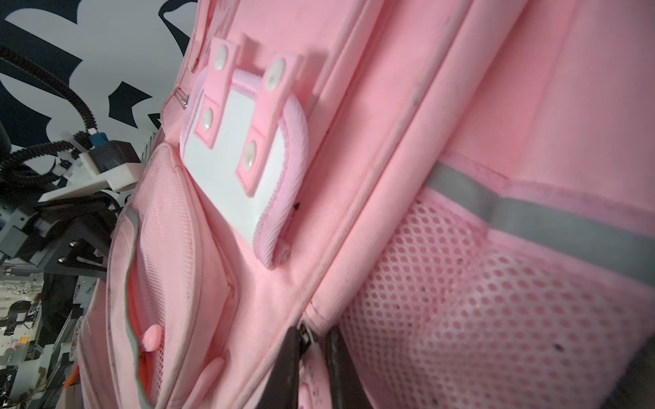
the backpack @ <399, 179> left-right relation to gripper:
Right
the backpack @ <399, 179> distance from viewpoint:
7 cm
Vertical direction from the tool axis to the backpack @ <399, 179> in wrist view:
Up
